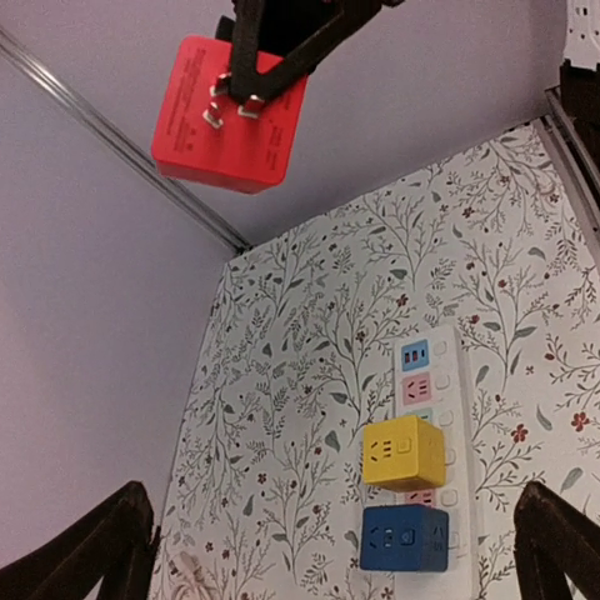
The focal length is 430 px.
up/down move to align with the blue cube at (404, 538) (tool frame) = Down by 225 mm.
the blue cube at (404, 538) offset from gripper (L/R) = Right by 58 mm.
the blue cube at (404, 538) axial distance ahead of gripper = 134 mm.
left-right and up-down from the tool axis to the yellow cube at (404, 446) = Right by 62 mm / down by 186 mm.
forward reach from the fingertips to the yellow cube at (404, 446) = 206 mm.
